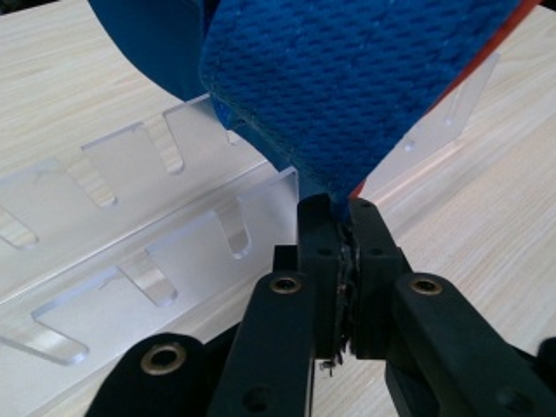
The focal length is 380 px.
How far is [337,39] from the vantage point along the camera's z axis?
0.070m

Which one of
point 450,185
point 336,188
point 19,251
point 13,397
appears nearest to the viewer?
point 336,188

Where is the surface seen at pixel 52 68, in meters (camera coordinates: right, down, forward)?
(-0.185, -0.115, 0.322)

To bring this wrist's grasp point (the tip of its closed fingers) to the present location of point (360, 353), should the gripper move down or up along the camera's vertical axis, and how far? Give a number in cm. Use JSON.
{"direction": "down", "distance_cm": 2.5}

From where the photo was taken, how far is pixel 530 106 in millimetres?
289

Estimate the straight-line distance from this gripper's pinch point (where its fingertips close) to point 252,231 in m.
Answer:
0.067

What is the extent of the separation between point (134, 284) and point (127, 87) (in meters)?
0.217

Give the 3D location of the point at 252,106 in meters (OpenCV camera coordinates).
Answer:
(-0.006, -0.026, 0.098)

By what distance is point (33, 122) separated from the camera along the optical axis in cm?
28.1

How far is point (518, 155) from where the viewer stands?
25.6 cm

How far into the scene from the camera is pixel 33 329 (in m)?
0.127

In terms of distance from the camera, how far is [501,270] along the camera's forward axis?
7.97 inches

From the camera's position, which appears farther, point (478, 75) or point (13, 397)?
point (478, 75)

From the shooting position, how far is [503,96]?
0.297 metres

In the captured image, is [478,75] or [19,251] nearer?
[19,251]

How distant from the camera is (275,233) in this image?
0.186 meters

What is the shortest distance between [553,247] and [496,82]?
0.546 ft

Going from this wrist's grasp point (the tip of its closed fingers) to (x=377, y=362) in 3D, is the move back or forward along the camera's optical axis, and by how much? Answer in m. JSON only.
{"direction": "forward", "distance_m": 0.063}

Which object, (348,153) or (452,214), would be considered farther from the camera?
(452,214)

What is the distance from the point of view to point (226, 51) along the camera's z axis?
81 millimetres

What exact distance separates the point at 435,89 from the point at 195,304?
153 mm

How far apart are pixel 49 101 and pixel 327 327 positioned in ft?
0.985

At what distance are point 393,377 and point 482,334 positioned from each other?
1.00 inches

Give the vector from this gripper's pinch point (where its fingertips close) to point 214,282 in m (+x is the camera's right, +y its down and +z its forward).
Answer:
(-0.047, 0.028, 0.070)

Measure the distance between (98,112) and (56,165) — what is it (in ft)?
0.461

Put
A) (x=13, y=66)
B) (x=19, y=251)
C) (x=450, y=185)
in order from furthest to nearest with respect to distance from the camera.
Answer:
(x=13, y=66), (x=450, y=185), (x=19, y=251)

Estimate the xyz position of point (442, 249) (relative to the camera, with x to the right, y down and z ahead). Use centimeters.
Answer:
(9.5, 2.4, 21.2)
